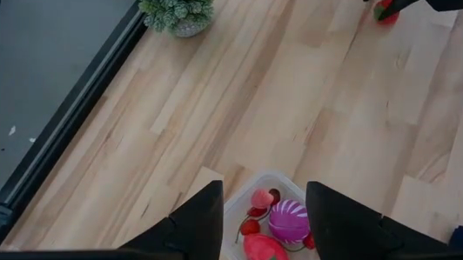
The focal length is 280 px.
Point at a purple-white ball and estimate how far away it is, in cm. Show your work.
Location: (289, 223)
Edges: (283, 199), (293, 244)
Apparent size = sqrt((293 - 283)^2 + (244 - 199)^2) = 46 px
True size: about 5.6 cm
Distance from the camera = focal length * true size / apparent size = 280 * 5.6 / 46 = 34.1 cm
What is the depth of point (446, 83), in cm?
42.8
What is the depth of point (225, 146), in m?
0.452
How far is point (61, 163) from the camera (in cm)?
49.1
